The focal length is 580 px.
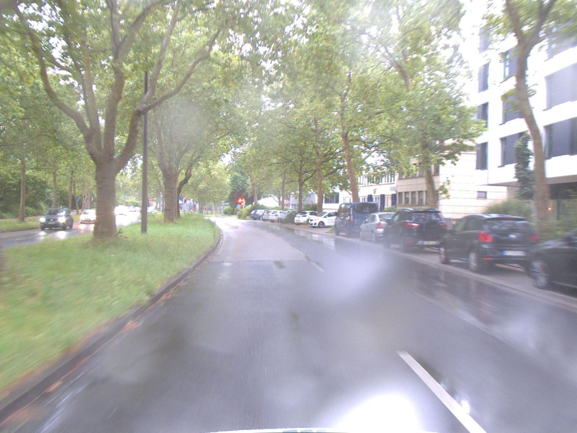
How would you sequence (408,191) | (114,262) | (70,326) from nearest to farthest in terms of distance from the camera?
(70,326)
(114,262)
(408,191)

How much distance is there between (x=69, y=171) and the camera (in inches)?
2653

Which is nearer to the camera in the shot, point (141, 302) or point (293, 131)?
point (141, 302)

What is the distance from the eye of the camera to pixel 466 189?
188 feet

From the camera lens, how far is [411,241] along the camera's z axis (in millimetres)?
21327

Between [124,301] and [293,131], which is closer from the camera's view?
[124,301]

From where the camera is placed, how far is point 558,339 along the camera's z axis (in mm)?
7111

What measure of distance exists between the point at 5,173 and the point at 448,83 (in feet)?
171

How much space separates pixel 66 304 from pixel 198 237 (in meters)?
18.4

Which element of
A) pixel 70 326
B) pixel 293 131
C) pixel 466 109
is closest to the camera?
pixel 70 326

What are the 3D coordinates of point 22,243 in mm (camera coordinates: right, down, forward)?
(-8817, 831, 19427)

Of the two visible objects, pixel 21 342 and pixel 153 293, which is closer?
pixel 21 342

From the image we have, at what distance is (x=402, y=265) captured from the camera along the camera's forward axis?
22024mm

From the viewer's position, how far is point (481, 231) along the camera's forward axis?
575 inches

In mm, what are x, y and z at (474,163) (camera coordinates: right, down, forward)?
(18478, -5034, 57498)

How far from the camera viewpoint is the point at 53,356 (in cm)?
561

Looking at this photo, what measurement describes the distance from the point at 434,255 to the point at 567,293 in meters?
9.38

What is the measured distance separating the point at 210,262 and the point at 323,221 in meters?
34.5

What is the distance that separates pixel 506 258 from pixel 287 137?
49761 mm

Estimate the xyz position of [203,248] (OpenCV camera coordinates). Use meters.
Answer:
(-3.01, 1.09, 20.64)

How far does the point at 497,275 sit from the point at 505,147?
31.8m

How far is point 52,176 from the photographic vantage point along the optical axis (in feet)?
223

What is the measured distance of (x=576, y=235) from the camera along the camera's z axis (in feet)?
35.3
